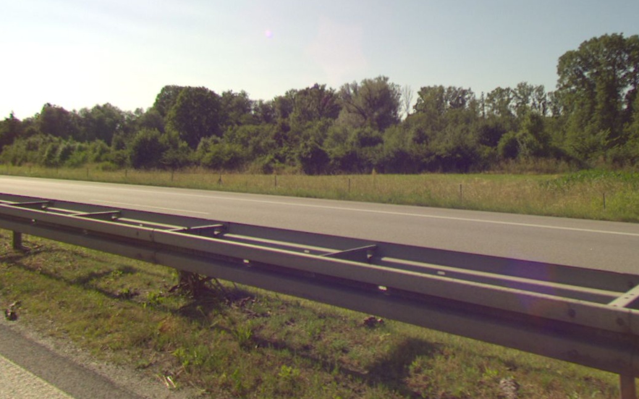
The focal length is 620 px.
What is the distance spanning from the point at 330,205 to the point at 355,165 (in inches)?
1765

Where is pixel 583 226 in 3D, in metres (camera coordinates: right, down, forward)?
(5.63, 0.56, 12.92)

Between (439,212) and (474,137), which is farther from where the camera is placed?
(474,137)

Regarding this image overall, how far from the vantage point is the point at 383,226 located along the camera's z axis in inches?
503

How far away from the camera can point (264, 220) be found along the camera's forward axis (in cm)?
1383

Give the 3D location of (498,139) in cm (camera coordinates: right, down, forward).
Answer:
(1740, -568, 5871)

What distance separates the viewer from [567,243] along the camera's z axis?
407 inches

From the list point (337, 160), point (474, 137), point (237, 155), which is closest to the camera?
point (474, 137)

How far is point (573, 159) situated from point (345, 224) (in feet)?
156

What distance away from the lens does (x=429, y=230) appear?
39.5 ft

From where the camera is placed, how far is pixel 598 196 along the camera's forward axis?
68.8 feet

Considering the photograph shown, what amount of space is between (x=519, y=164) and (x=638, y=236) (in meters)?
46.0

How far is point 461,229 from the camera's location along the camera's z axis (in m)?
12.4

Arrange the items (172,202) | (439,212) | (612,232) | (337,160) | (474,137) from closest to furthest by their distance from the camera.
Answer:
(612,232) < (439,212) < (172,202) < (474,137) < (337,160)

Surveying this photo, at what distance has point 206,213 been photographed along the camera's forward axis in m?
15.4

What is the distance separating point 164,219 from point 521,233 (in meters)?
7.46

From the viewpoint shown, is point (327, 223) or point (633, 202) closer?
point (327, 223)

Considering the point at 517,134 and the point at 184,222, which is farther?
the point at 517,134

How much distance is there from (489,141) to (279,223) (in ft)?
165

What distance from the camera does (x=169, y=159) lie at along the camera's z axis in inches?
3097

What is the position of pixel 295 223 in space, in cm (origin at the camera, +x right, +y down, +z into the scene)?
(-49, 48, 1300)

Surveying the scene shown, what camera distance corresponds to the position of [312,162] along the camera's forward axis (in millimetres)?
64757

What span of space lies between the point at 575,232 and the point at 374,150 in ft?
168
